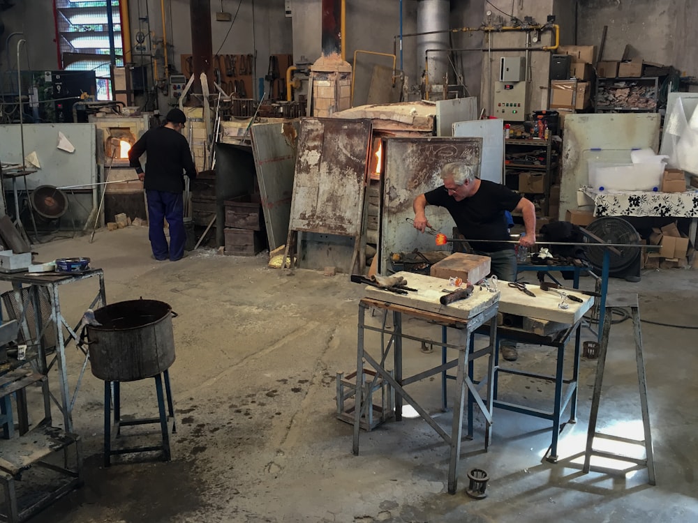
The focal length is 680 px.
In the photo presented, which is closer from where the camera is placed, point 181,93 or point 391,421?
point 391,421

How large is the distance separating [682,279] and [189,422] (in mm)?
5487

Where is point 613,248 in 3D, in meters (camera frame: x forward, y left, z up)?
(6.60, -2.57, 0.13)

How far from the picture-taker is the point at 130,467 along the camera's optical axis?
3.83 meters

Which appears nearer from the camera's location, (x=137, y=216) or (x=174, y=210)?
(x=174, y=210)

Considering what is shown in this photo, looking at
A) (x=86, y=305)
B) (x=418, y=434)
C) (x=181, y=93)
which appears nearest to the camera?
(x=418, y=434)

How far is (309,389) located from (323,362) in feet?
1.49

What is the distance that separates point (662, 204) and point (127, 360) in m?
5.93

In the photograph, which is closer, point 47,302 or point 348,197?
point 47,302

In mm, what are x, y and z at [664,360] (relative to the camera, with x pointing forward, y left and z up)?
(5234, -2427, -760)

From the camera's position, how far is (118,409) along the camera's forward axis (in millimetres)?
4172

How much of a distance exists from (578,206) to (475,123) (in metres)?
1.65

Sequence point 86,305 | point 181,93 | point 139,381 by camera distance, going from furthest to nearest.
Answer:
point 181,93 → point 86,305 → point 139,381

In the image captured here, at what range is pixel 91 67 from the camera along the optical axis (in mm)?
13758

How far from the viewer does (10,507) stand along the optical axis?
127 inches

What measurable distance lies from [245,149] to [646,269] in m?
4.96

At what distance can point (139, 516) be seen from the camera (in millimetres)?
3396

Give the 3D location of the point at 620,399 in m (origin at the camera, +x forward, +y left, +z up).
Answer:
(4.59, -1.84, -0.94)

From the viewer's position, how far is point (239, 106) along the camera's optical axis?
10.4m

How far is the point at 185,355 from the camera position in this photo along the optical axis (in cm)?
538

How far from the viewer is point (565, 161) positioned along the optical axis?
8352 mm

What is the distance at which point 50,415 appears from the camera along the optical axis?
413 cm

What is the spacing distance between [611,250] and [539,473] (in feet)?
9.56
